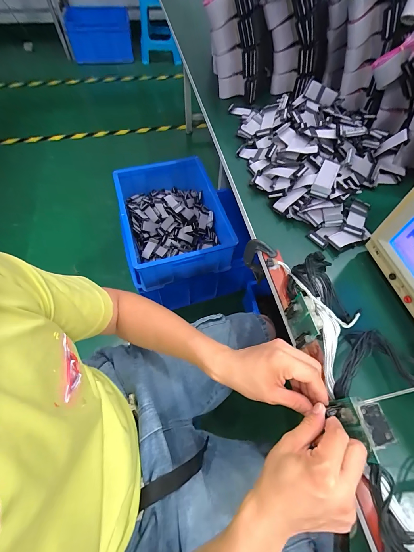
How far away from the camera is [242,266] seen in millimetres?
1071

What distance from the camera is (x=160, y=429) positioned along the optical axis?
421 millimetres

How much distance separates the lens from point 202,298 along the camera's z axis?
4.280 feet

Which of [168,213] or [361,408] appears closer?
[361,408]

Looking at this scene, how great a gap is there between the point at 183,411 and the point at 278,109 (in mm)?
716

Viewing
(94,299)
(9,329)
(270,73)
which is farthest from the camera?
(270,73)

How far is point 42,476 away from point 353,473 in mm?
279

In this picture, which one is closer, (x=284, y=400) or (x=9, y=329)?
(x=9, y=329)

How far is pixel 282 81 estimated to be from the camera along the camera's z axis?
2.578 feet

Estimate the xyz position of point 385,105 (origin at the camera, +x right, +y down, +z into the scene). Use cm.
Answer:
(46.0, -44.0, 67.9)

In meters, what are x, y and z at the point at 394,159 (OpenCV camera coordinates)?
(0.442, -0.274, 0.618)

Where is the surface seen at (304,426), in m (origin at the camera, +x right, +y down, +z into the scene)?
(0.111, 0.173, 0.301)

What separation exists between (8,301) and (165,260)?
0.604 metres

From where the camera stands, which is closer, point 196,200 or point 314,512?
point 314,512

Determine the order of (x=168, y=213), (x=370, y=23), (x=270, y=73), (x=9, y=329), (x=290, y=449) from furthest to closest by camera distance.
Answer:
(x=168, y=213) → (x=270, y=73) → (x=370, y=23) → (x=290, y=449) → (x=9, y=329)

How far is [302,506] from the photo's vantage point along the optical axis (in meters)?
0.248

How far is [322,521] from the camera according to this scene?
0.810 feet

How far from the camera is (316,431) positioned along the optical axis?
29.2cm

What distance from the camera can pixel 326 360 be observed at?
1.214ft

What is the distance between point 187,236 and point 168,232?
0.255 feet

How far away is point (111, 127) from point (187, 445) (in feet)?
7.935

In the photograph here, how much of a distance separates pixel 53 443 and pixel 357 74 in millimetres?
951

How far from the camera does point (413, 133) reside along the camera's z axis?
1.817 feet
